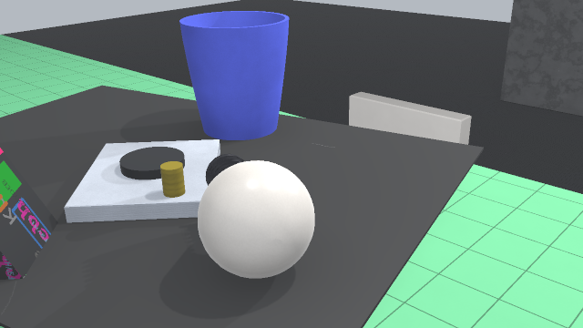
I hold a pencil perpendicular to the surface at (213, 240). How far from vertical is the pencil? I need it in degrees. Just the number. 88
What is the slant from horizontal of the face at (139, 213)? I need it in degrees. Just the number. 90
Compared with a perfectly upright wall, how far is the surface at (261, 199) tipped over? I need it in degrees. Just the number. 46
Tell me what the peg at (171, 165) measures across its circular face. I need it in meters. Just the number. 0.013
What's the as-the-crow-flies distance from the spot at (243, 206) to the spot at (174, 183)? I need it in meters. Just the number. 0.100
